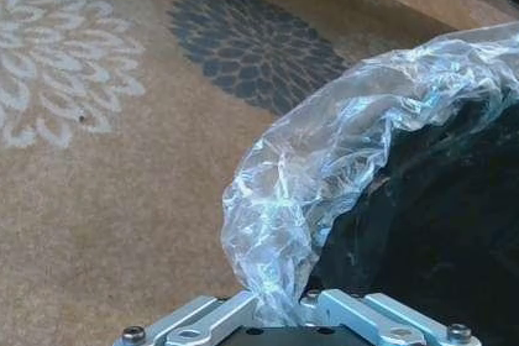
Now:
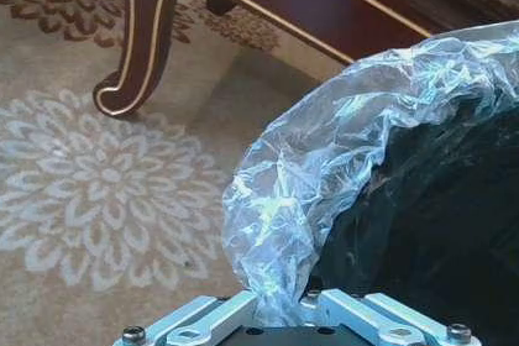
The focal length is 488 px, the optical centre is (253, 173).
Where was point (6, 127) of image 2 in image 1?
out of view
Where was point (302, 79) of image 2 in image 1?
out of view
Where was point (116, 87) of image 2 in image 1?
out of view
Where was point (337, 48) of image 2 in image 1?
out of view
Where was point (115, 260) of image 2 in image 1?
out of view
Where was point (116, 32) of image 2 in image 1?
out of view
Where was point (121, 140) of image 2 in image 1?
out of view
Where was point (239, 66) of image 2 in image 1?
out of view
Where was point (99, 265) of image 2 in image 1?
out of view
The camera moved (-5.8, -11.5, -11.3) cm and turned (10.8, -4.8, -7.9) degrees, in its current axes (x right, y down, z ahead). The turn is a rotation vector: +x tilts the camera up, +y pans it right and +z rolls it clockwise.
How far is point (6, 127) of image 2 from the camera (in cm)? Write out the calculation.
In image 1: out of view, so can't triangulate
Depth ≈ 77.1 cm
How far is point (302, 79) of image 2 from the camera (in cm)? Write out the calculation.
In image 1: out of view, so can't triangulate
Depth ≈ 142.1 cm
